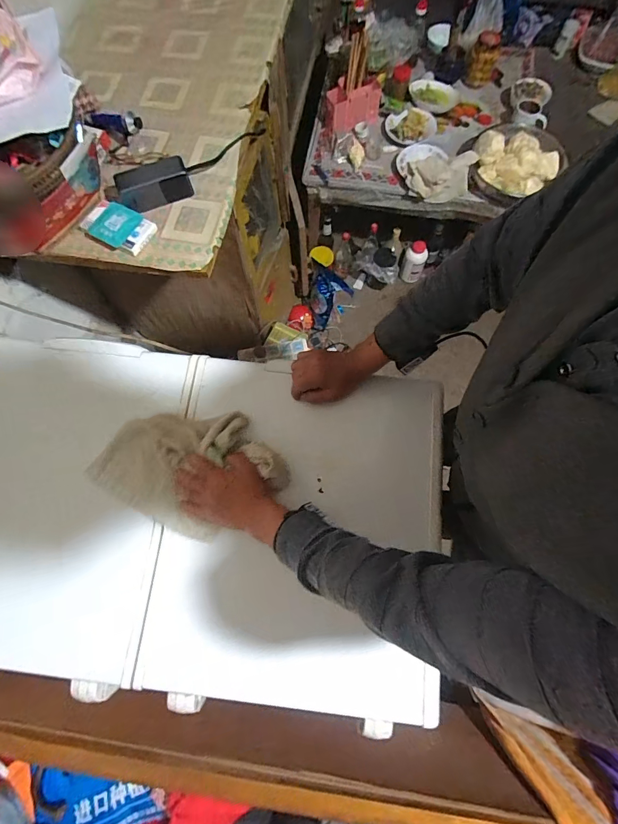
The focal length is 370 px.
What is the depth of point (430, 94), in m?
1.326
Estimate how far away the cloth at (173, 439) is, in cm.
58.6
